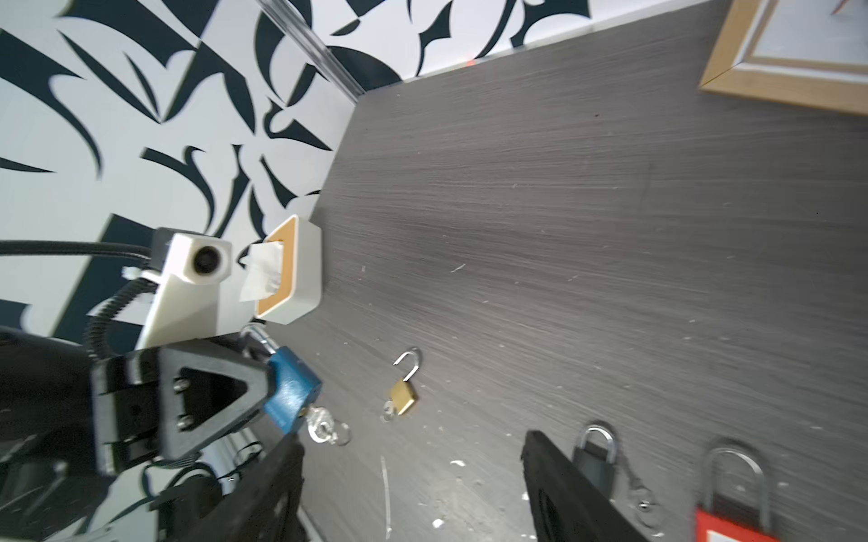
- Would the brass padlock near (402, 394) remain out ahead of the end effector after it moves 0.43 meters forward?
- nope
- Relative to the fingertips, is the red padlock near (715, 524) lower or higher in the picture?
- lower
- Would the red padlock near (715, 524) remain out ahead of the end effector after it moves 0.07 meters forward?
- nope
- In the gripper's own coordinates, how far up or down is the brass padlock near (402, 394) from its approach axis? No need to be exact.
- down 21 centimeters
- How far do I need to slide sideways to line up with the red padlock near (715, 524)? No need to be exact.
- right 20 centimeters
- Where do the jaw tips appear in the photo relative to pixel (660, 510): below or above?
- above
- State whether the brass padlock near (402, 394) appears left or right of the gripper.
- left
